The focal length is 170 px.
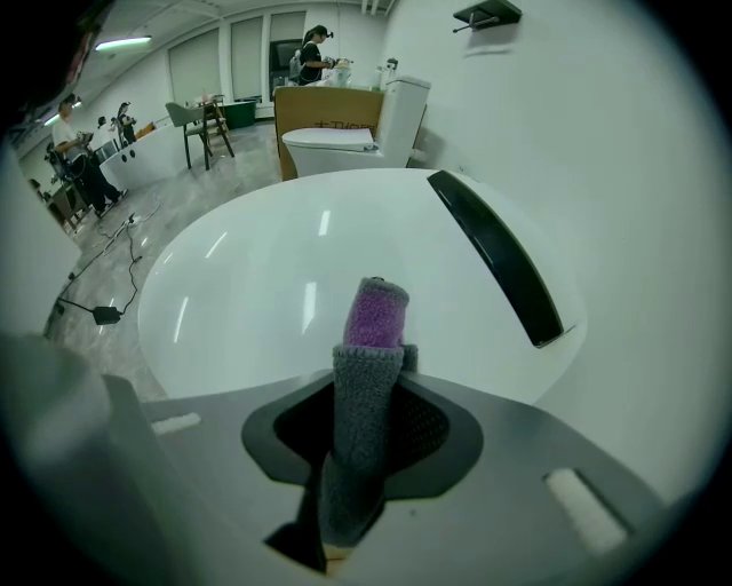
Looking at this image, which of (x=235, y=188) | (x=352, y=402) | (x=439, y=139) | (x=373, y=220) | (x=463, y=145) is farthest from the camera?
(x=235, y=188)

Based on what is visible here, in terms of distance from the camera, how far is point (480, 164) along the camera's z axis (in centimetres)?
42.1

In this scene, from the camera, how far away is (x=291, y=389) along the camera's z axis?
7.0 centimetres

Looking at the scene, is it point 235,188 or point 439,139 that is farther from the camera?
point 235,188

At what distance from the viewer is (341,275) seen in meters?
0.162

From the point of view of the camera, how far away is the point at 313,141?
0.585 metres

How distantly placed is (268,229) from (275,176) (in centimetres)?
141.2

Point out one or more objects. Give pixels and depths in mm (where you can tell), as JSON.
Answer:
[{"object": "cloth", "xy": [378, 313], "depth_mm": 91}, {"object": "toilet lid", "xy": [251, 286]}]

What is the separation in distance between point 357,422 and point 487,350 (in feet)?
0.398

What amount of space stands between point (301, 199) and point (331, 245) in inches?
4.28

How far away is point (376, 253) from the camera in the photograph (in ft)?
0.586

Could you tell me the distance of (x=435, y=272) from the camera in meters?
0.165

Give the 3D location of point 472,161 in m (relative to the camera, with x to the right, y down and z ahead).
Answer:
(0.361, -0.409, 0.453)

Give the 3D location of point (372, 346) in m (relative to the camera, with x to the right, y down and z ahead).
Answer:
(0.004, 0.033, 0.088)

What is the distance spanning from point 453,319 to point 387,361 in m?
0.091

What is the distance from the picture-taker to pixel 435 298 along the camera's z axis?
0.151m

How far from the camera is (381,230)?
0.197m

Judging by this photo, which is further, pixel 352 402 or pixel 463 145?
pixel 463 145
